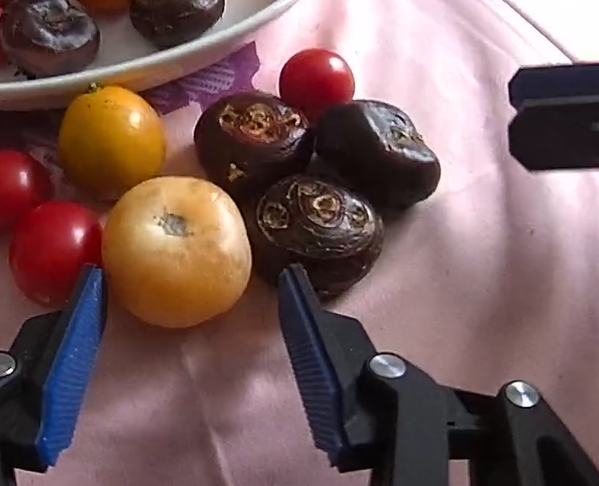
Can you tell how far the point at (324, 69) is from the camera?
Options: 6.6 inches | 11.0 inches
6.6 inches
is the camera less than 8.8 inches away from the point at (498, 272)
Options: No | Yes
Yes
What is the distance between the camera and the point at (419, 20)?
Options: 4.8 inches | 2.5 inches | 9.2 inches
9.2 inches
